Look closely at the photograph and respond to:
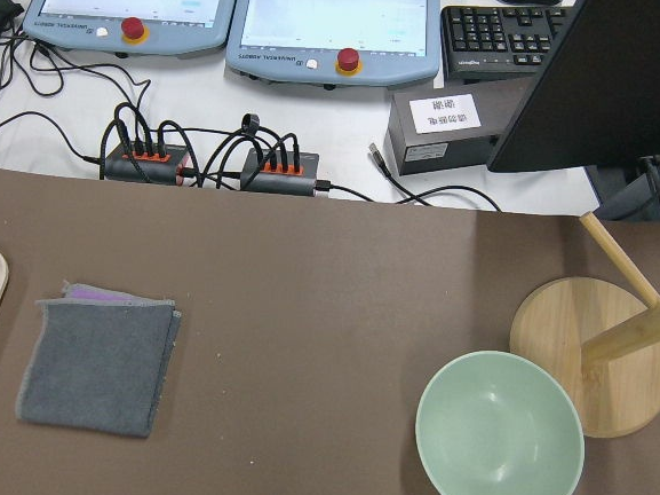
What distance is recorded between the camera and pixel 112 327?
50.5 centimetres

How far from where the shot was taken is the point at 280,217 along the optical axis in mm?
562

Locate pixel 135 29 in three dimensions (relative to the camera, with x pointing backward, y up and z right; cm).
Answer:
(-74.3, 30.4, -27.1)

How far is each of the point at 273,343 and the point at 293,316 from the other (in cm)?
3.2

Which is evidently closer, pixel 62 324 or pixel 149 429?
pixel 149 429

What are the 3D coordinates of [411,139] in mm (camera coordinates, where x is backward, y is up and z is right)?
(-642, 131, 99)

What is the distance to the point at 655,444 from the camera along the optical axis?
47.1 cm

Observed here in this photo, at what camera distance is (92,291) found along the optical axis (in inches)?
20.53

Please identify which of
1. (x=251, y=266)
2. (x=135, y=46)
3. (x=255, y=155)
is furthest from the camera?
(x=135, y=46)

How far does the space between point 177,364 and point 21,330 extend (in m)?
0.160

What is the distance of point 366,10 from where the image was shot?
77.1cm

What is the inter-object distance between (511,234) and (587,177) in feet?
0.732

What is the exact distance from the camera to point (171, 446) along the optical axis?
0.472m

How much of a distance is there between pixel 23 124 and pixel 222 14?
1.050ft

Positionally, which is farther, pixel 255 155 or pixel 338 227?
pixel 255 155

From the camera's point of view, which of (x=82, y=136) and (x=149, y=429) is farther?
(x=82, y=136)

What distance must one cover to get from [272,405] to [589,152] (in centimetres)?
40.4

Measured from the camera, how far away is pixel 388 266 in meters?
0.539

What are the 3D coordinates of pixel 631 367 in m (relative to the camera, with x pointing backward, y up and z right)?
(-0.487, -0.111, 0.280)

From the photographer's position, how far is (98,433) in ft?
1.564

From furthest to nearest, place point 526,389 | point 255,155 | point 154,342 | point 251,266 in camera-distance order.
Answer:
point 255,155
point 251,266
point 154,342
point 526,389

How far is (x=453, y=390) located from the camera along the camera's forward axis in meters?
0.459

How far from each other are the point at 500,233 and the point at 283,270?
230 millimetres
